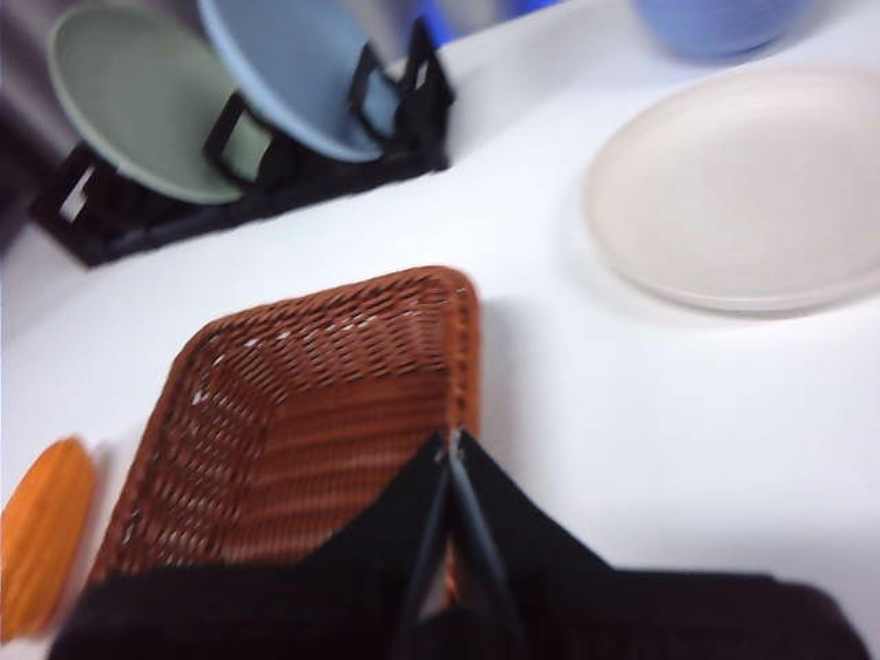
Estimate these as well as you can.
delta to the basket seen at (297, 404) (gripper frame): 97 mm to the left; 116 mm down; 235 mm forward
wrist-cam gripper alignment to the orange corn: 240 mm to the left; 164 mm down
